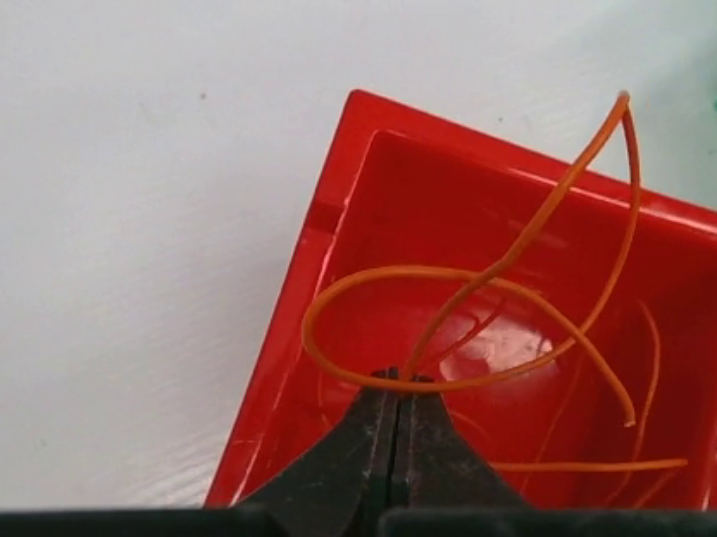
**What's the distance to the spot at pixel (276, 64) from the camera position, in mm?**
The depth of the spot at pixel (276, 64) is 262 mm.

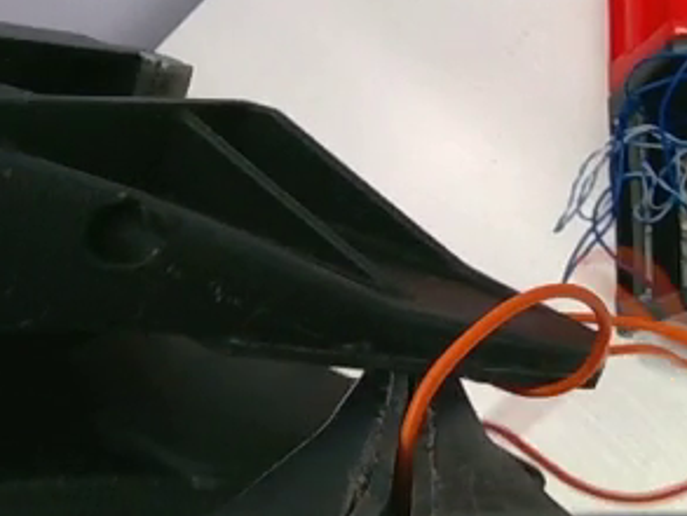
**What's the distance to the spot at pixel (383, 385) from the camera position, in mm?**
The depth of the spot at pixel (383, 385) is 125 mm.

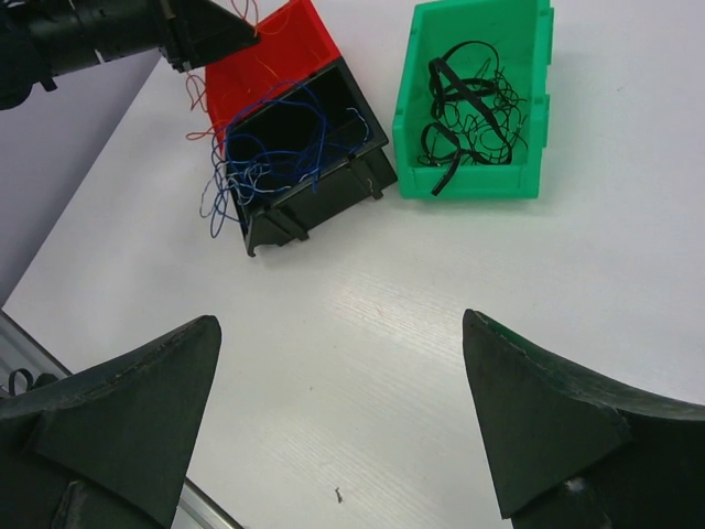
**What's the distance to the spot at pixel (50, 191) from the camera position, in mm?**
The depth of the spot at pixel (50, 191) is 639 mm.

